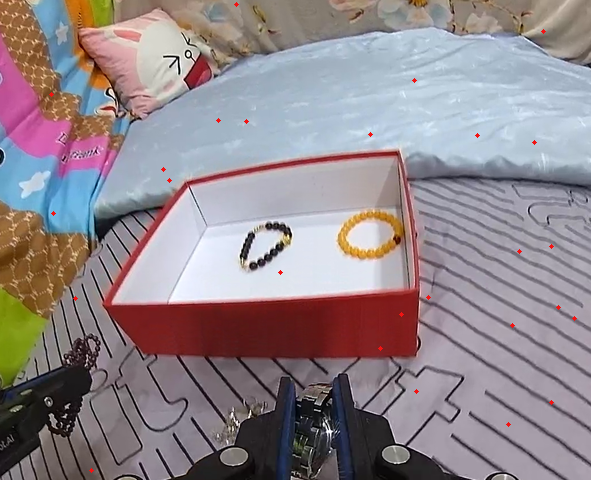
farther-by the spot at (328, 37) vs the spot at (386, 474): 93.7 centimeters.
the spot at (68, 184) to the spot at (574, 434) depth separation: 38.6 centimeters.
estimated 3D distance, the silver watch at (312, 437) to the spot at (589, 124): 60.0 centimeters.
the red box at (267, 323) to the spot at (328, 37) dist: 106.4 centimeters.
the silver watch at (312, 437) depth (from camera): 10.9 centimeters.
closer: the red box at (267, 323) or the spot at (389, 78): The red box at (267, 323).
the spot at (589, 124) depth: 39.4 centimeters.
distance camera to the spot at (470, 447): 16.0 centimeters.
